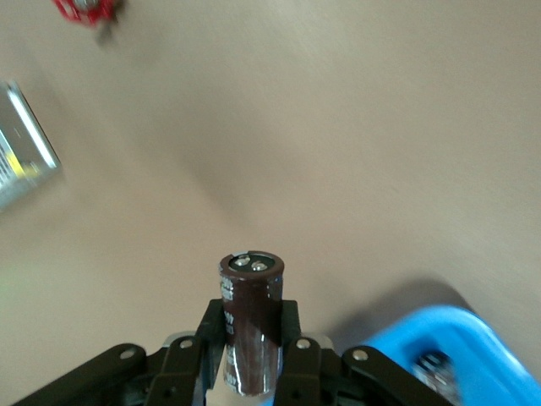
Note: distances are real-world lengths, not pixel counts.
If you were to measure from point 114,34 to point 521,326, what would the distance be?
1.430ft

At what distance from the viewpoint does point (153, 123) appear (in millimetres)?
309

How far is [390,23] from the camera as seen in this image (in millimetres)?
248

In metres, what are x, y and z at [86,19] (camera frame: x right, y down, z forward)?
(-0.163, -0.164, 0.284)

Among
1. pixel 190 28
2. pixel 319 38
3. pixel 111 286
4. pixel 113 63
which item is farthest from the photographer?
pixel 111 286

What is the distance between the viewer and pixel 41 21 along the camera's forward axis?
319 millimetres

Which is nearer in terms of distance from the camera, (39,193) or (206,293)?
(206,293)

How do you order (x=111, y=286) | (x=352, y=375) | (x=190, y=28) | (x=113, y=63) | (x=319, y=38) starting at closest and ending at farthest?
(x=352, y=375) → (x=319, y=38) → (x=190, y=28) → (x=113, y=63) → (x=111, y=286)

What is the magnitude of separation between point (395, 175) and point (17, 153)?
0.350m

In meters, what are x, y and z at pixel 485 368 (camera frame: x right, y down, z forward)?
(0.177, 0.135, 0.271)

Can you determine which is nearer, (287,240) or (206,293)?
(287,240)

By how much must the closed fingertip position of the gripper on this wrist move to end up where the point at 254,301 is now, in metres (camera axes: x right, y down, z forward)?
(0.002, -0.021, -0.022)

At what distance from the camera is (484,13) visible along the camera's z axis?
0.764ft

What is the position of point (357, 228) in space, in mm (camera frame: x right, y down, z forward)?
(72, 19, 281)

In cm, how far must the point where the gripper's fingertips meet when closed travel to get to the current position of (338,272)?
14.5

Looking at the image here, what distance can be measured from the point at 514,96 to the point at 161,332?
15.07 inches

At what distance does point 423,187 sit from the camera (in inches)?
10.33

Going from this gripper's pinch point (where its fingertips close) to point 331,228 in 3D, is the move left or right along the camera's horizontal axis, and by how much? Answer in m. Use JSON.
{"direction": "right", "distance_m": 0.061}

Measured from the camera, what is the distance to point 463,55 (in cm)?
24.0

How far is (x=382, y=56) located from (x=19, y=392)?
22.19 inches

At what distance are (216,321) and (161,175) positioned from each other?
0.212 m

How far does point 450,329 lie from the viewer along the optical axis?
274 mm

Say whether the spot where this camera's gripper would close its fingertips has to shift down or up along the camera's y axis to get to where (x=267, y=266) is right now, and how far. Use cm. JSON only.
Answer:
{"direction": "up", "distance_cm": 3.5}

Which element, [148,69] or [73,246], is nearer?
[148,69]

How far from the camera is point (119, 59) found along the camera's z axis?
0.306 metres

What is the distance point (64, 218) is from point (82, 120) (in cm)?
10.9

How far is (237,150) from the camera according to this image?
29.4 centimetres
